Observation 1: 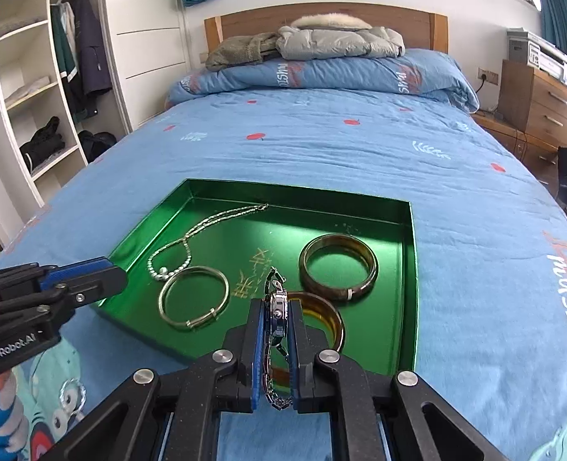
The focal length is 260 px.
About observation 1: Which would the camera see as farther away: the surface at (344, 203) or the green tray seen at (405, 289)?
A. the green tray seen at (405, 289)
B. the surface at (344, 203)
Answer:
B.
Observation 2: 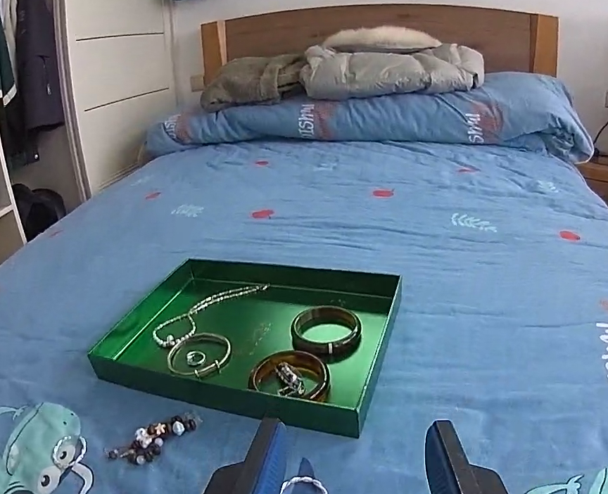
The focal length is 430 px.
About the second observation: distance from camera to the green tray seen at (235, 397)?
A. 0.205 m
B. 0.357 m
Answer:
B.
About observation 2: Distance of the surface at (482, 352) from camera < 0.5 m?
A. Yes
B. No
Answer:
A.
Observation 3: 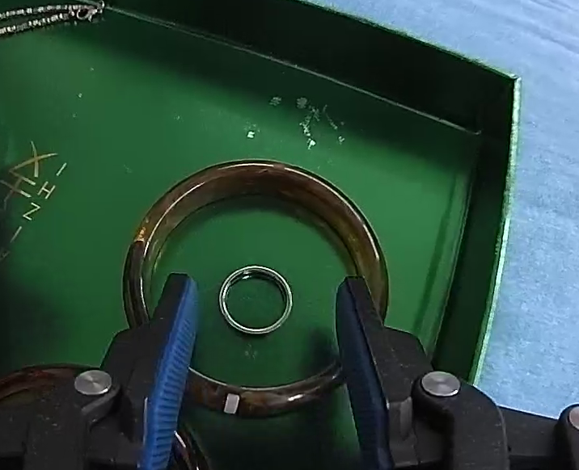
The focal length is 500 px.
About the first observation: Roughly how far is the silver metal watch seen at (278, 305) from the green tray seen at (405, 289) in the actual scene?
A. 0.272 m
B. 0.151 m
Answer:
B.
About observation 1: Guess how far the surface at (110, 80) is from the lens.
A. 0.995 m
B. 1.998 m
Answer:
A.
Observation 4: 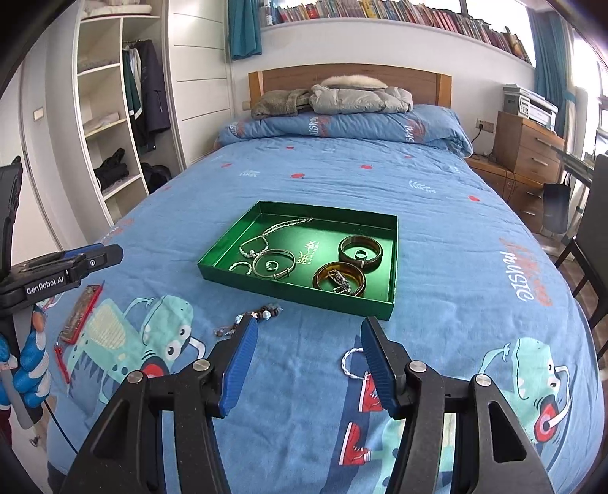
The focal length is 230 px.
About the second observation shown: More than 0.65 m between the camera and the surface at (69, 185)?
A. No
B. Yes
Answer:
B.
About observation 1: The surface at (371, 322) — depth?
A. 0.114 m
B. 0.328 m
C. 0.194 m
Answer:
C.
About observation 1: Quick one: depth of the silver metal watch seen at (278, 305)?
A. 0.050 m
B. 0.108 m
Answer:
B.
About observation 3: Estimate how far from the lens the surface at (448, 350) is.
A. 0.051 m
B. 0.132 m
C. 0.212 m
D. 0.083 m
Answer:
B.
